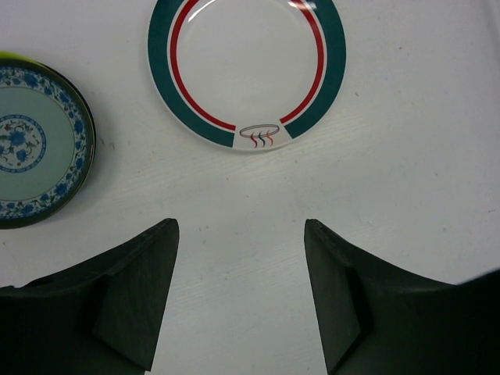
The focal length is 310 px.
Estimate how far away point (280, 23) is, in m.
0.321
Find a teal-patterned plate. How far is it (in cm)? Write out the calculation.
Location: (48, 132)
Edge pixels: (47, 68), (47, 216)
Span in the image = 216 - 68 = 148 px
Actual span ≈ 13.3 cm
Depth = focal length * actual span / span in the image = 310 * 13.3 / 148 = 27.9 cm
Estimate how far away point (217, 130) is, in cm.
31.1
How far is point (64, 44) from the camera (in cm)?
30.1
